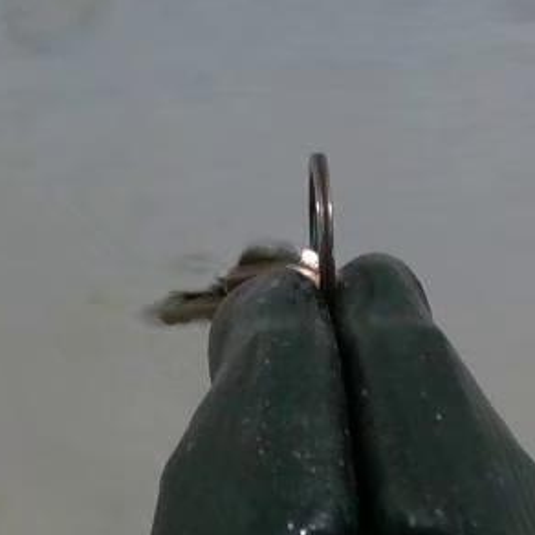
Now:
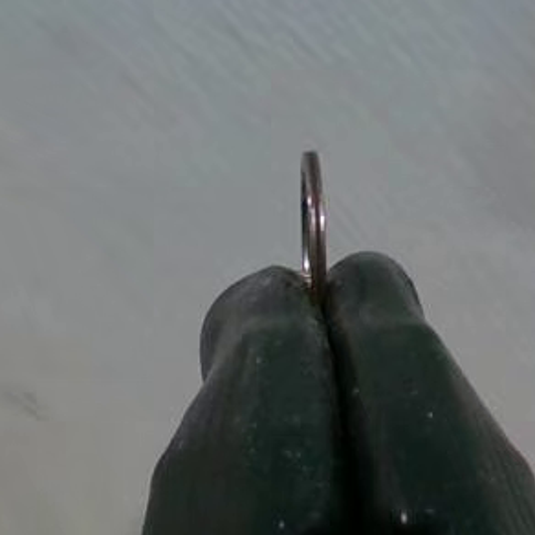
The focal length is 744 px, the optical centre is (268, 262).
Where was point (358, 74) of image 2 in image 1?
[507, 3]
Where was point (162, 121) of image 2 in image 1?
[398, 51]
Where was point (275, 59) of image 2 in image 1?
[466, 5]
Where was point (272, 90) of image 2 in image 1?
[463, 21]
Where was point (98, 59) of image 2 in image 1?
[359, 27]
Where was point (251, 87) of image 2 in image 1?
[452, 21]
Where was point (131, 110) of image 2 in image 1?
[378, 50]
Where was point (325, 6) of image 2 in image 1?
out of view
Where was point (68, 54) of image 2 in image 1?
[340, 28]
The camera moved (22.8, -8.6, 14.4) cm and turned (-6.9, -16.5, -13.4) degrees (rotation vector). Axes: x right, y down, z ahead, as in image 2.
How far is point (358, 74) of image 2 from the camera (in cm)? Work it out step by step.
In image 1: (507, 3)
Lens distortion: small
Without the rotation = (507, 3) rotated by (6.9, 16.5, 13.4) degrees = (878, -50)
Disparity in x = 878 - 358 = 520 px
Pixels from centre = 878 - 268 = 610 px
Depth = (focal length * move right - pixels from centre * move ahead) / disparity = (744 * 22.8 - 610 * 14.4) / 520 = (16963.2 - 8784) / 520 = 8179.2 / 520 = 15.7 cm
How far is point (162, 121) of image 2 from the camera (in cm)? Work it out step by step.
In image 1: (398, 51)
Lens distortion: small
Without the rotation = (398, 51) rotated by (6.9, 16.5, 13.4) degrees = (714, -10)
Disparity in x = 714 - 162 = 552 px
Pixels from centre = 714 - 268 = 446 px
Depth = (focal length * move right - pixels from centre * move ahead) / disparity = (744 * 22.8 - 446 * 14.4) / 552 = (16963.2 - 6422.4) / 552 = 10540.8 / 552 = 19.1 cm
